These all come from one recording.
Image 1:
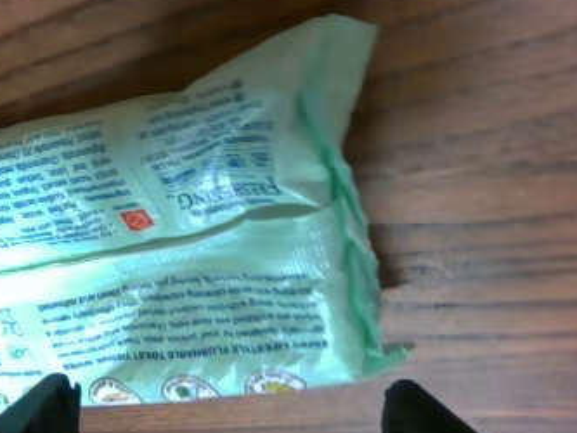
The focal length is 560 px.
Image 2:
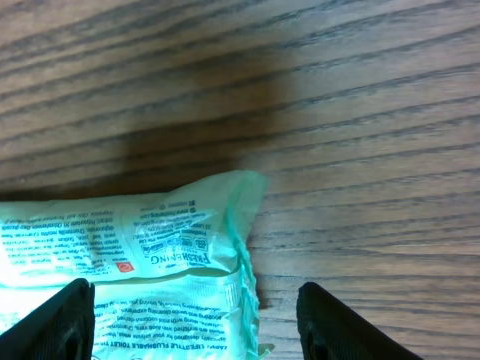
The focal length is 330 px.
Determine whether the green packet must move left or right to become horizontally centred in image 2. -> right
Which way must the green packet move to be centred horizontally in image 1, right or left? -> right
